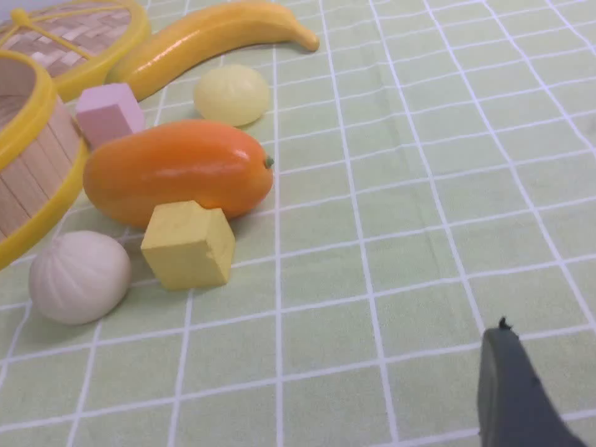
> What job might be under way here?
Possibly picking up and sorting objects
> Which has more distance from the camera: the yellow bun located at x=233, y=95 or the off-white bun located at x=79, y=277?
yellow bun
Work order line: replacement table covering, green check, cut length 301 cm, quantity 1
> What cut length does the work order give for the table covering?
301 cm
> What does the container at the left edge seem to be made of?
It looks like woven material, perhaps bamboo or a plastic imitation of it.
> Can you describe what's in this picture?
Several toy-like foods and small blocks sit beside round containers on a pale green surface with a white grid, with a dark gripper tip at the lower right.
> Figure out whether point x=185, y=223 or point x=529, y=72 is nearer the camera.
point x=185, y=223
